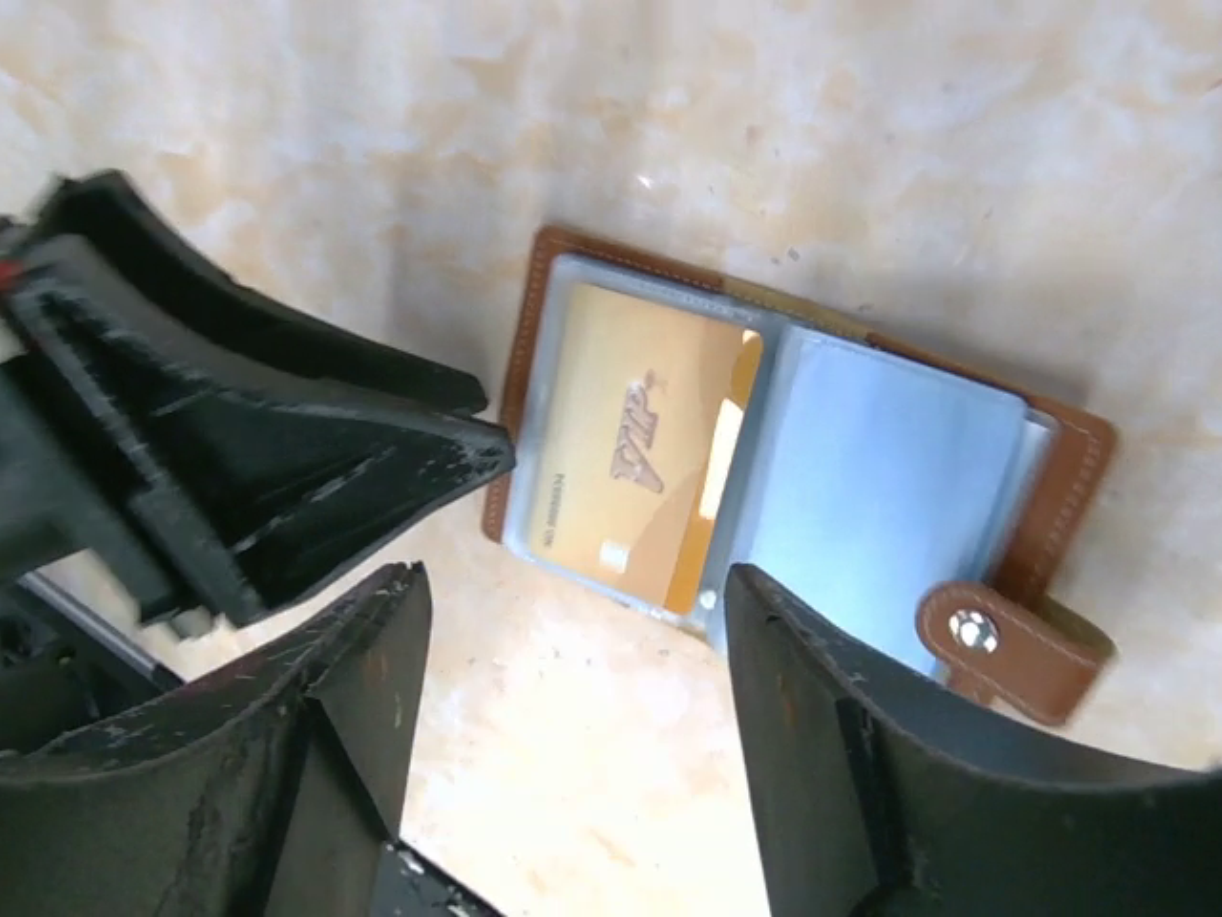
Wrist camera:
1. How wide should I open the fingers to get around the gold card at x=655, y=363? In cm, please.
5.4
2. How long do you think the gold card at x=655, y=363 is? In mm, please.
83
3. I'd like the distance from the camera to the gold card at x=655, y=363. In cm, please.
22.1
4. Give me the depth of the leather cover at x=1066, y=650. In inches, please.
6.6
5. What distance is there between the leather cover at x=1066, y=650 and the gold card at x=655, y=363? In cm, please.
11.6
